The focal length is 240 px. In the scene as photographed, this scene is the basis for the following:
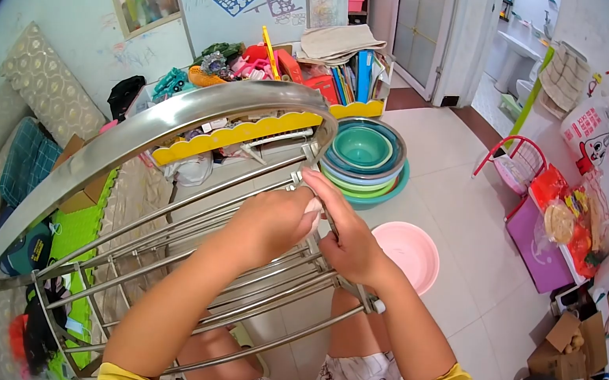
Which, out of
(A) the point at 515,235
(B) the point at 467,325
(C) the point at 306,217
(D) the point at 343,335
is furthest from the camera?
(A) the point at 515,235

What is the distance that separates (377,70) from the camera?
3.140 feet

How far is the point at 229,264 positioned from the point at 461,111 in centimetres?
233.8

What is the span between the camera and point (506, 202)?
3.629ft

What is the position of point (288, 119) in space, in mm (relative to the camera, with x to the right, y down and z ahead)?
(-79, -341, 1133)

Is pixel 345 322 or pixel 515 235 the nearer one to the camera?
pixel 345 322

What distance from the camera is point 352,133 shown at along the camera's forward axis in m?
1.058

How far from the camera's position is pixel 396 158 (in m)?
0.961

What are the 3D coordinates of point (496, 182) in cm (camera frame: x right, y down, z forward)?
(131.2, -7.7, 127.4)

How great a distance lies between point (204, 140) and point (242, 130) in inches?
7.44

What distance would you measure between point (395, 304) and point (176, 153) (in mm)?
1131

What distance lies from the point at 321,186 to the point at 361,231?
0.220 feet

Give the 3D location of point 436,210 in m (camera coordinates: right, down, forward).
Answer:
(0.688, 0.100, 1.130)

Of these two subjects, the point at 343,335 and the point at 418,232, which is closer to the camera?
the point at 343,335

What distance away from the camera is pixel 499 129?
1.808m

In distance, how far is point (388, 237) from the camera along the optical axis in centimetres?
102.7

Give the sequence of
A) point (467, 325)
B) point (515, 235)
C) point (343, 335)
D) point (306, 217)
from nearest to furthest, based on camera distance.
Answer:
point (306, 217), point (343, 335), point (467, 325), point (515, 235)

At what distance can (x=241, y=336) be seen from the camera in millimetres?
760

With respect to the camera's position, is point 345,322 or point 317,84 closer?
point 345,322

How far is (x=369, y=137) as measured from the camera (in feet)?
3.441

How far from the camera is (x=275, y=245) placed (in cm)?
24.0

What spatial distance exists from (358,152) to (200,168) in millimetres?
824

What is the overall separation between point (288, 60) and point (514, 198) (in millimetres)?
1465
